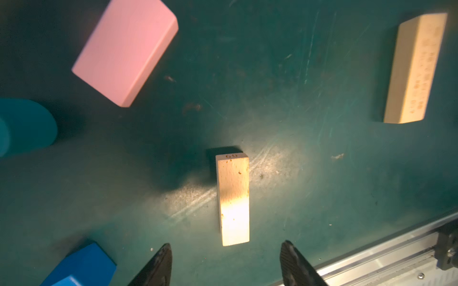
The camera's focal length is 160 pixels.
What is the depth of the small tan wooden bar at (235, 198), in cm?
12.4
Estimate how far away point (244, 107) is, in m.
0.126
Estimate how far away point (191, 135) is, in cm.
12.5
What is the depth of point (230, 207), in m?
0.127
